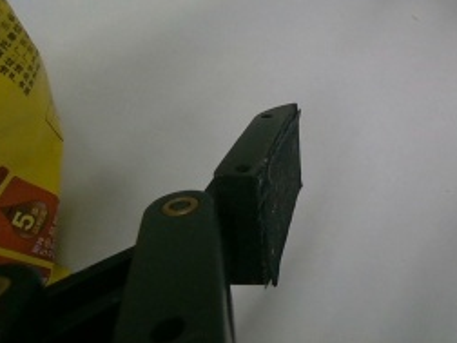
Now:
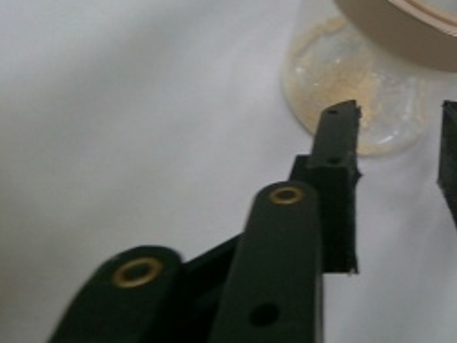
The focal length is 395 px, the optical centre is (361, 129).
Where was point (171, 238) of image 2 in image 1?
hidden
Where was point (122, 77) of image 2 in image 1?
[186, 50]
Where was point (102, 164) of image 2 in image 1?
[167, 134]
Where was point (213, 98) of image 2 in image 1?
[271, 75]
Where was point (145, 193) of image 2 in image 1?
[208, 164]
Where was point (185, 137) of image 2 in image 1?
[245, 111]
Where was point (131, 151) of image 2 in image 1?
[194, 123]
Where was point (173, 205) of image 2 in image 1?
hidden
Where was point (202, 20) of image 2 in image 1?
out of view
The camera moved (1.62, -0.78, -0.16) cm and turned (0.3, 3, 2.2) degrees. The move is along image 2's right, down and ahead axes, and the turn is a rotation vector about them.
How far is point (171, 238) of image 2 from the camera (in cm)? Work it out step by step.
Match in image 1: hidden, so can't triangulate
Estimated depth ≈ 14.8 cm
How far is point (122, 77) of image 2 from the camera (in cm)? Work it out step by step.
Match in image 1: (186, 50)
Lens distortion: small
With the camera's turn undone = (186, 50) rotated by (-0.3, -3, -2.2) degrees = (158, 58)
Shift in x = 158 − 122 = 36 px
Pixels from centre = 158 − 361 = -203 px
Depth = (focal length × move right − pixels from centre × move ahead) ÷ shift = (395 × 1.62 − (-203) × (-0.16)) ÷ 36 = (639.9 − 32.48) ÷ 36 = 607.42 ÷ 36 = 16.9 cm
